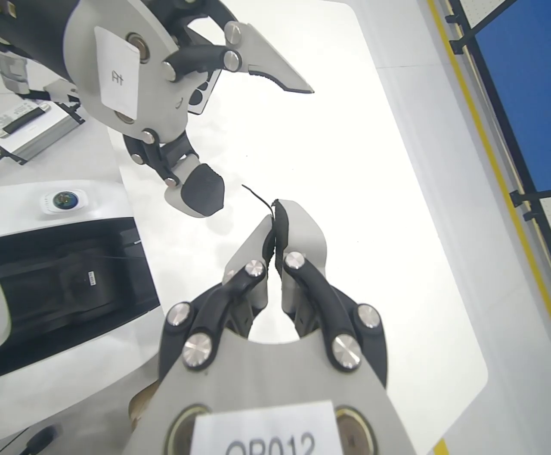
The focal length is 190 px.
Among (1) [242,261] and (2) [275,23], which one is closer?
(1) [242,261]

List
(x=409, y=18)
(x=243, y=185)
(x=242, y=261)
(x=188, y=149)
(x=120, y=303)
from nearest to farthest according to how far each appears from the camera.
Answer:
1. (x=242, y=261)
2. (x=188, y=149)
3. (x=243, y=185)
4. (x=120, y=303)
5. (x=409, y=18)

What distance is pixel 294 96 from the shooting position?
0.377m

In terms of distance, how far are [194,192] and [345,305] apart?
14.9 cm

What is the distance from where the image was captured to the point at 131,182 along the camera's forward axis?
288 mm

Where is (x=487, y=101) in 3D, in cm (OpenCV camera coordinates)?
(139.3, -78.2, 134.0)

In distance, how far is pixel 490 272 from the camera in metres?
1.266

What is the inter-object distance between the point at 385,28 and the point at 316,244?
1814mm

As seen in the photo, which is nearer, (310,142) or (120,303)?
(310,142)

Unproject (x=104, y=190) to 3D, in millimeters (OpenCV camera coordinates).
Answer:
(-477, -61, 495)

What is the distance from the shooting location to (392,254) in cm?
40.9

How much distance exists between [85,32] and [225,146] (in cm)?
23.8

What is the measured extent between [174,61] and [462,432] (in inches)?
74.60

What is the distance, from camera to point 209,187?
0.178 meters

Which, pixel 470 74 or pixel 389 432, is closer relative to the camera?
pixel 389 432

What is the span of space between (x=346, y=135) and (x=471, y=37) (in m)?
1.816

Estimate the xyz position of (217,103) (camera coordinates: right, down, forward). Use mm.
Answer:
(-125, -193, 334)

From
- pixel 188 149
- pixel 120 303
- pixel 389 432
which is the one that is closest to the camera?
pixel 389 432

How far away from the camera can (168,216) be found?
296 millimetres

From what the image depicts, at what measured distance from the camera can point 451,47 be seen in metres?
1.420

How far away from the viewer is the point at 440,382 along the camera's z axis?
0.404m

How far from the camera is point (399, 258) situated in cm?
41.3

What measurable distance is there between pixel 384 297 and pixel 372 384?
401mm
